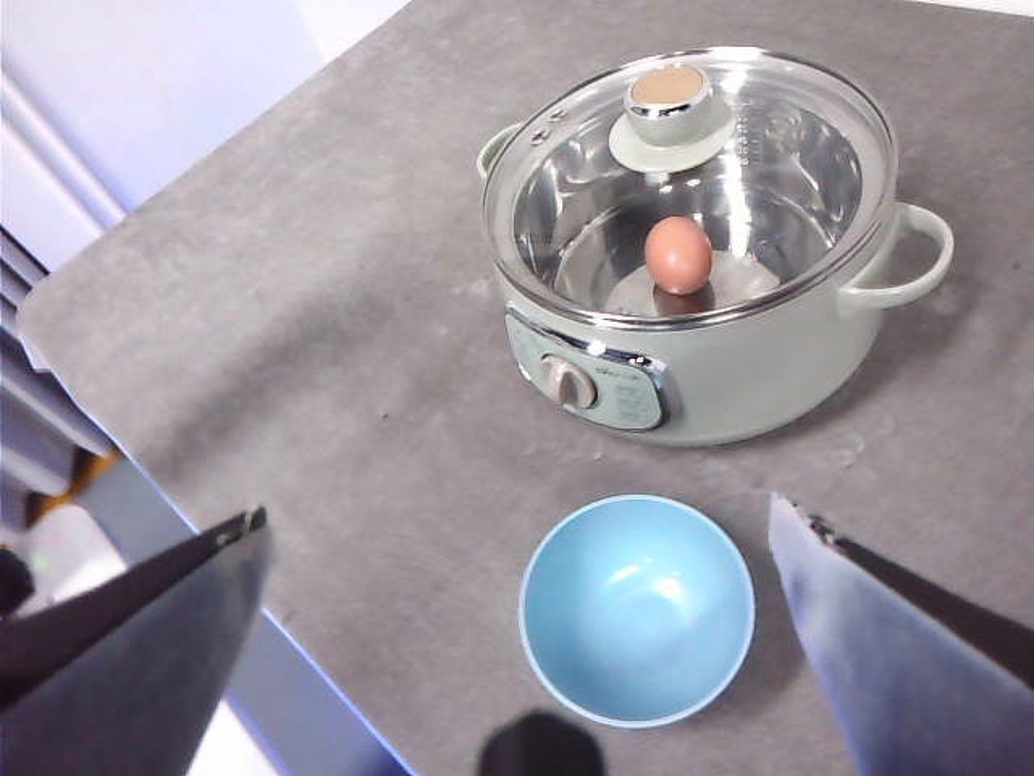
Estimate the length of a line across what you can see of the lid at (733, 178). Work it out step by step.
Physical span ≈ 23.3 cm
Edges: (486, 232), (894, 144)
Span in pixels = √((894 − 486)² + (232 − 144)²) = 417 px
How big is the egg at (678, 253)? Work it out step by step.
Physical span ≈ 5.0 cm
Edges: (678, 217), (678, 293)
Span in pixels = 293 − 217 = 76 px
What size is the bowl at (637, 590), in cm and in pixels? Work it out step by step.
Physical span ≈ 11.9 cm
Edges: (519, 611), (753, 611)
Span in pixels = 753 − 519 = 234 px
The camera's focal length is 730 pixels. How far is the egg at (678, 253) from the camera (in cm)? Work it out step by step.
Depth = focal length × physical span ÷ span in pixels = 730 × 5.0 ÷ 76 = 48.0 cm
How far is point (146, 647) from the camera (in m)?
0.092
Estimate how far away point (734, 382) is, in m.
0.398
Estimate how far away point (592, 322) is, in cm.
38.8
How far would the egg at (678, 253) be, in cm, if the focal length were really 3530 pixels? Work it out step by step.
Depth = focal length × physical span ÷ span in pixels = 3530 × 5.0 ÷ 76 = 232.2 cm
